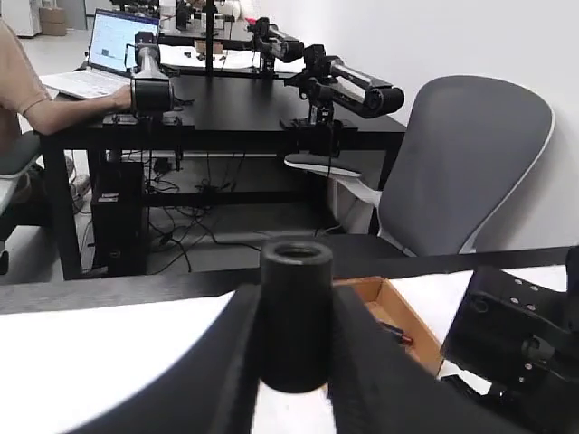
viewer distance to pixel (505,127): 1040 millimeters.
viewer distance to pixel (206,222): 2169 millimeters.
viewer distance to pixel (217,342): 85 millimeters.
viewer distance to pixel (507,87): 1095 millimeters.
